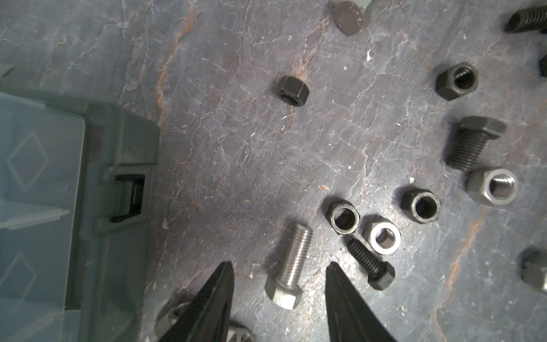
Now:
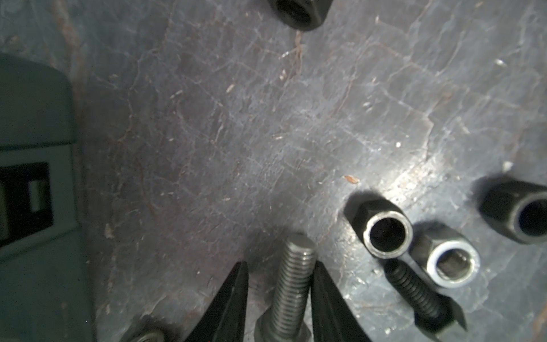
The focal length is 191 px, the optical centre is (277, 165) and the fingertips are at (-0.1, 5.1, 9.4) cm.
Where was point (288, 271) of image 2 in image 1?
[295, 242]
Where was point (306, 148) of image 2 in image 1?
[297, 169]
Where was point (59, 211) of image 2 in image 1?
[143, 206]
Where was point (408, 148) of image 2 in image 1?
[355, 169]
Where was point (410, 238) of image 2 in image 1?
[358, 222]
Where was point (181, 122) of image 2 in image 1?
[222, 153]
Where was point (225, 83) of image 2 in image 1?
[250, 131]
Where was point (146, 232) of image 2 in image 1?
[191, 224]
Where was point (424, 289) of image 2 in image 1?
[369, 255]
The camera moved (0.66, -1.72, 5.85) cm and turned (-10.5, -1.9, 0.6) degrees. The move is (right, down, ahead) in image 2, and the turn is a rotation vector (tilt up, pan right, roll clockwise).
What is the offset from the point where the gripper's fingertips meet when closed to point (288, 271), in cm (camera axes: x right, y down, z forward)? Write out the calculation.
In image 1: (295, 242)
Lens distortion: small
Corrected for the turn = (295, 242) rotated by (10.5, 1.9, -0.6) degrees = (301, 204)
Shift in y = 204 - 271 = -67 px
Pixels from centre = 204 - 165 = 39 px
Depth = (focal length * move down - pixels from centre * move ahead) / shift = (191 * (-1.72) - 39 * 5.85) / (-67) = (-328.52 - 228.15) / (-67) = -556.67 / (-67) = 8.3 cm
Right of the camera: about 0.5 cm
Down from the camera: about 4.3 cm
From the fingertips = (right, down, depth) - fingertips = (0.5, 4.3, 8.3) - (-0.1, 5.1, 9.4) = (0.6, -0.8, -1.1) cm
Is that point where the fingertips would close? maybe
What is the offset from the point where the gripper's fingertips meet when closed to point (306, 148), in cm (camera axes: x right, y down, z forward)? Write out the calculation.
In image 1: (297, 169)
Lens distortion: small
Corrected for the turn = (297, 169) rotated by (10.5, 1.9, -0.6) degrees = (304, 133)
Shift in y = 133 - 148 = -15 px
Pixels from centre = 133 - 165 = -32 px
Depth = (focal length * move down - pixels from centre * move ahead) / shift = (191 * (-1.72) - (-32) * 5.85) / (-15) = (-328.52 - (-187.2)) / (-15) = -141.32 / (-15) = 9.4 cm
Right of the camera = (x - centre x) * depth / focal length = (306 - 277) * 9.4 / 191 = 1.4 cm
Down from the camera = (y - centre y) * depth / focal length = (148 - 165) * 9.4 / 191 = -0.8 cm
From the fingertips = (right, down, depth) - fingertips = (1.4, -0.8, 9.4) - (-0.1, 5.1, 9.4) = (1.5, -5.9, 0.0) cm
Is that point where the fingertips would close? no
